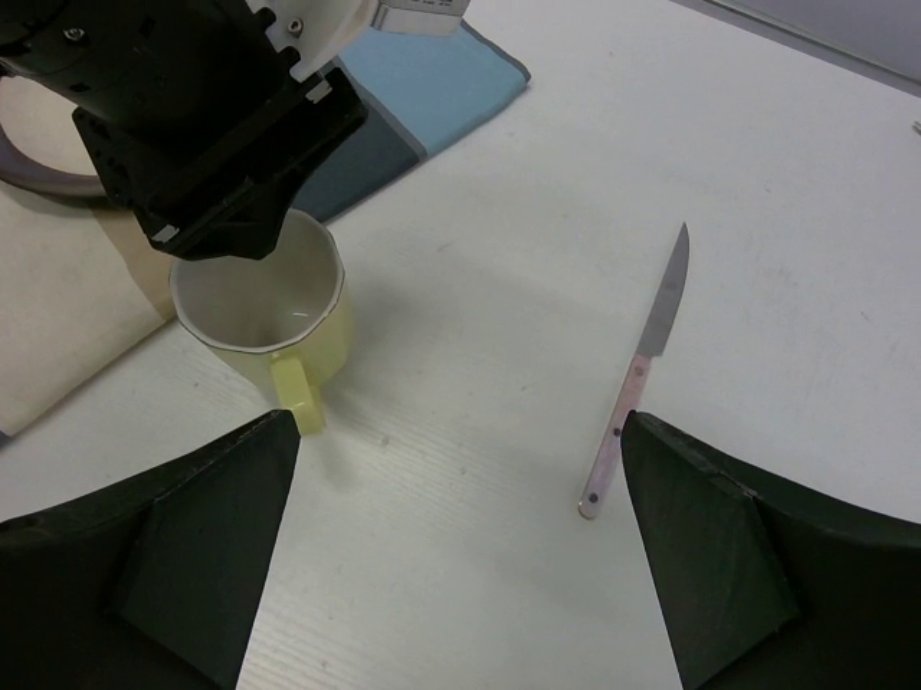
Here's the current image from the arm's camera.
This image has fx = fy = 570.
> Does hugging the left side of the frame give less or more clearance from the cup than hugging the right side?
less
> If this photo were rotated 180 degrees, would the cup end up left of centre?
no
